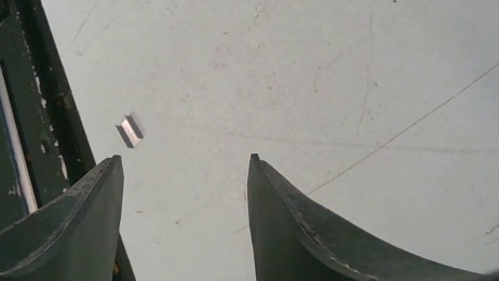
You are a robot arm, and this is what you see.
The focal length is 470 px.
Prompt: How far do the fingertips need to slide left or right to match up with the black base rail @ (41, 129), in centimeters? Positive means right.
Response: -14.2

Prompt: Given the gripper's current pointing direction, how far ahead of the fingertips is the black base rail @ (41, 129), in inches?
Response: 7.7

